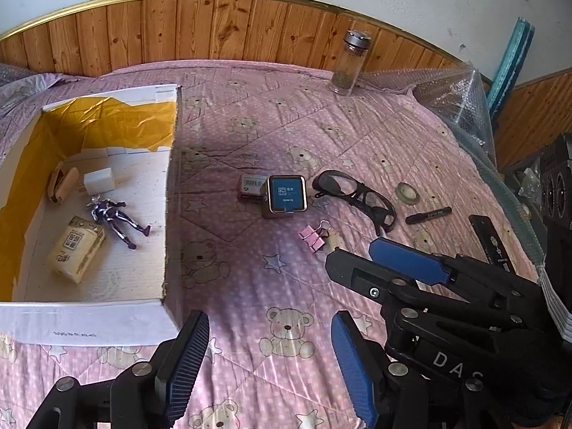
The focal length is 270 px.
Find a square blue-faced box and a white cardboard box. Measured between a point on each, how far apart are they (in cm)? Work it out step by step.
Square blue-faced box: pixel (285, 197), depth ~ 32.7 cm
White cardboard box: pixel (45, 308), depth ~ 14.1 cm
Gap in the image plane ~ 20.4 cm
Depth gap = 32.7 - 14.1 = 18.6 cm
Straight-line distance = sqrt(gap in the image plane**2 + depth gap**2) = sqrt(20.4**2 + 18.6**2) = 27.6 cm
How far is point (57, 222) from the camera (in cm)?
30.2
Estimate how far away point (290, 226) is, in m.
0.367
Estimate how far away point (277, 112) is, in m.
0.518
